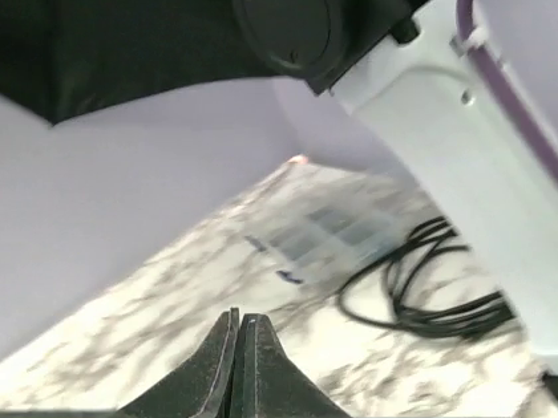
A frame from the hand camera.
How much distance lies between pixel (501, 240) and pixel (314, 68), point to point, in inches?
Roughly 4.6 in in a straight line.
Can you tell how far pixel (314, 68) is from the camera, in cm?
It's 21.8 cm away.
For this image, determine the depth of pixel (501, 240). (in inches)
Pixel (501, 240) sits about 9.4 in away.
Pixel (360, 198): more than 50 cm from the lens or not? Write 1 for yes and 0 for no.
1
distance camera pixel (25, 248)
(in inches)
It's about 32.1 in away.
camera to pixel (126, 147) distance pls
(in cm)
Approximately 87.9 cm.
